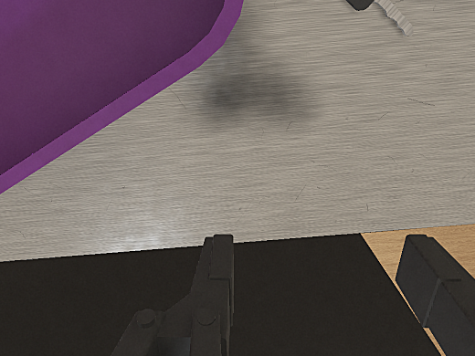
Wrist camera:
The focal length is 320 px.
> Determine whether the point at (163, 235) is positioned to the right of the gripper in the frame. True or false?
false
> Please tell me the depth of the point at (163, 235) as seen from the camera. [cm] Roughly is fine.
roughly 24cm
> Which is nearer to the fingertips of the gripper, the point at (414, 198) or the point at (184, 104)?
the point at (184, 104)
